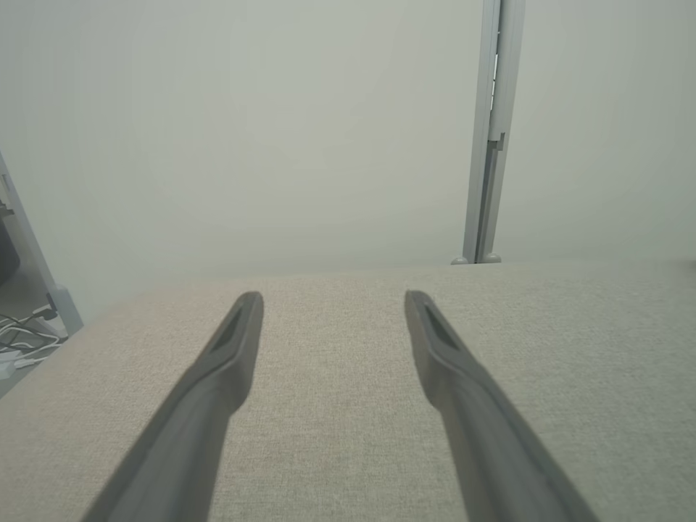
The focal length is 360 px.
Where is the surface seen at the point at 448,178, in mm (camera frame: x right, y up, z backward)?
(205, 167, -735)

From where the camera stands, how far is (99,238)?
2.429ft

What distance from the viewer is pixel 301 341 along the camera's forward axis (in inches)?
13.04

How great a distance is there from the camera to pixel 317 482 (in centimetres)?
20.5

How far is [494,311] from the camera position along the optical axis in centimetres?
35.5

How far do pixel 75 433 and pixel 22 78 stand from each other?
0.708 metres

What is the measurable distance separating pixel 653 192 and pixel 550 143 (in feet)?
0.902

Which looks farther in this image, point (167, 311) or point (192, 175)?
point (192, 175)

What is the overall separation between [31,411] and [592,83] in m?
0.962

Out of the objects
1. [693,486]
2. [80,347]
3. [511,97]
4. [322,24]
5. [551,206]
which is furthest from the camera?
[551,206]

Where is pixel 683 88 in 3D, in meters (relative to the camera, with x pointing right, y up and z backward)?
(0.662, 0.341, -0.691)

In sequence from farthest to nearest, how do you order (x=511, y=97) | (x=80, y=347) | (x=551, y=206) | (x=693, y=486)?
(x=551, y=206) > (x=511, y=97) > (x=80, y=347) > (x=693, y=486)

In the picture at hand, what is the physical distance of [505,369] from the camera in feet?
0.909

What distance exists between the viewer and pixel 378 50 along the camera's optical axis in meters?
0.647

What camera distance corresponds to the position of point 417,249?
0.785 meters

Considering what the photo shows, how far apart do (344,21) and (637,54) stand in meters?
0.554

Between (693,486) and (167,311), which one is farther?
(167,311)

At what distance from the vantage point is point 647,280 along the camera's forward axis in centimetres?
41.0

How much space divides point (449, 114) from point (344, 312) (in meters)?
0.501

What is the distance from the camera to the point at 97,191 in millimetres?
704

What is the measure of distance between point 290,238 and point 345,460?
583 millimetres

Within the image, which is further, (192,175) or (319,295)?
(192,175)

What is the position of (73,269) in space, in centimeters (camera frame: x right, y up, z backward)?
(-61.3, -1.8, -76.5)
